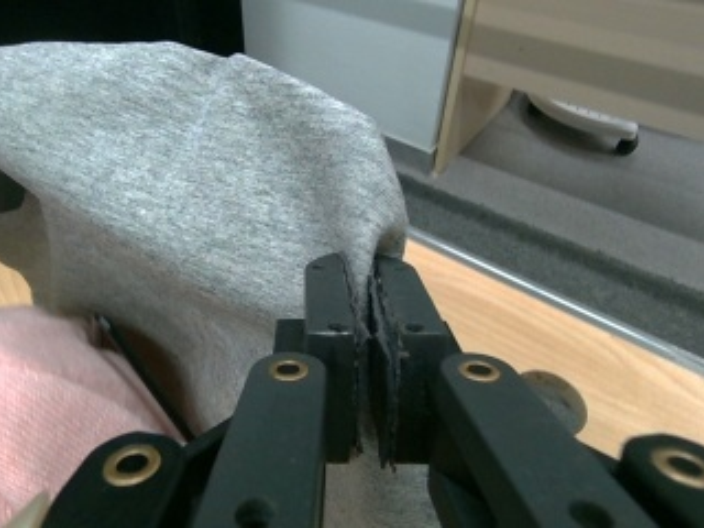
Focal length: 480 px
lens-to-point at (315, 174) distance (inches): 5
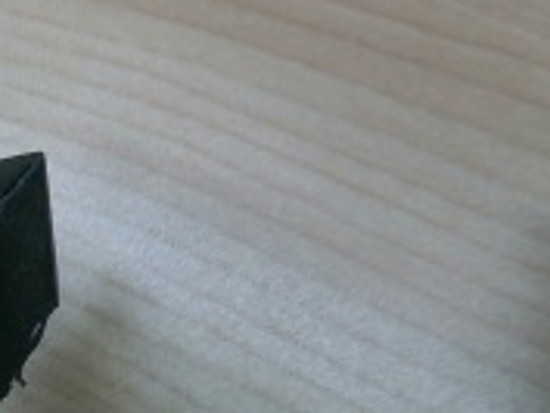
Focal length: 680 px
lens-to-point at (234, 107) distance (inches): 5
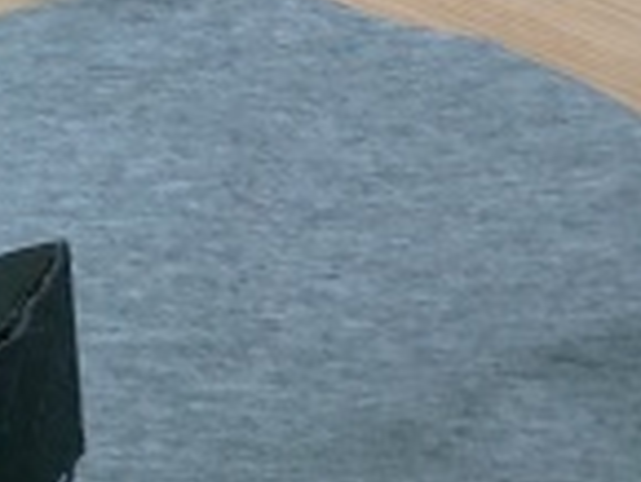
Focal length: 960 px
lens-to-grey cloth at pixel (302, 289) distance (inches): 6
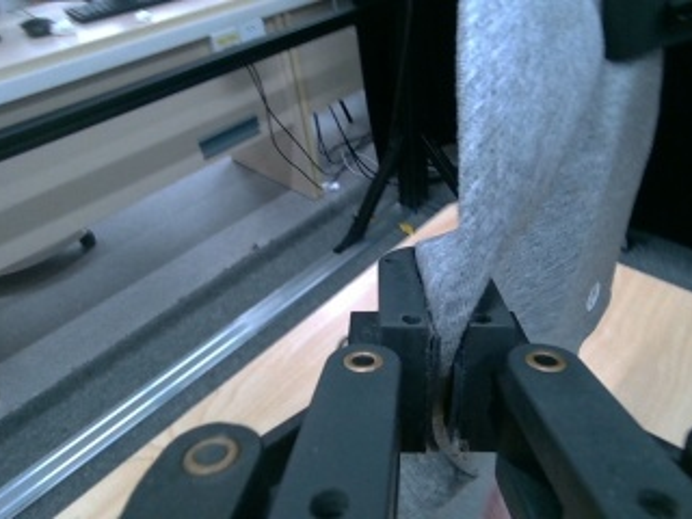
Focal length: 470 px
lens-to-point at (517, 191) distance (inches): 4
